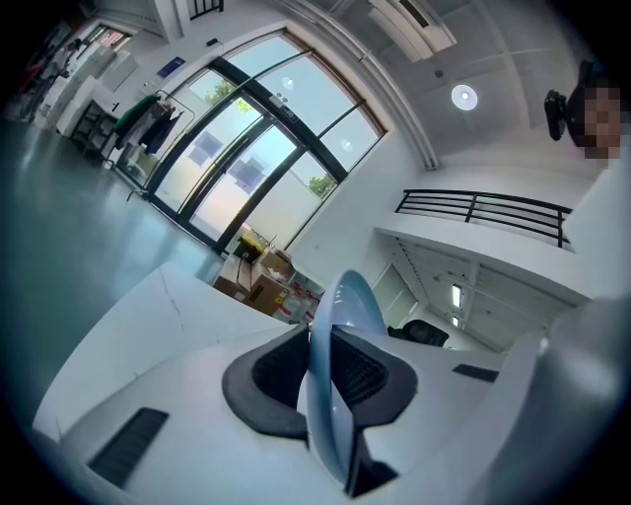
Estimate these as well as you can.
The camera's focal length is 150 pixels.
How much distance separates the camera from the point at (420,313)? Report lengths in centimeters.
About 489.9 cm.
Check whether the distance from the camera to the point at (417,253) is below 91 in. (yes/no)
No.
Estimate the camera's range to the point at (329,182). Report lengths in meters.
About 2.774 m.
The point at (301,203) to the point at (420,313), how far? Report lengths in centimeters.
About 593.5 cm.
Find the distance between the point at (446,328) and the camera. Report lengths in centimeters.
About 381.2 cm.
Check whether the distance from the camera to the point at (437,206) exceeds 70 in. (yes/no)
Yes.
